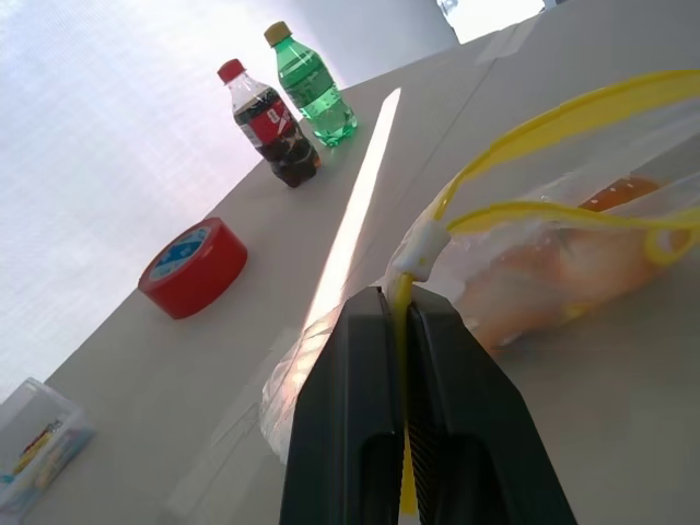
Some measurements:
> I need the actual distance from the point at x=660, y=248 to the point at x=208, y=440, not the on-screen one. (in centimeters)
27.3 cm
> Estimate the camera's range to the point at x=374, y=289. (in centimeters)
9.2 cm
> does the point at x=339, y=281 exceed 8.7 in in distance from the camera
Yes
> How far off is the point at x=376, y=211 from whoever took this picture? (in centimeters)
38.6 cm
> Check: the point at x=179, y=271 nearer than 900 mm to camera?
Yes
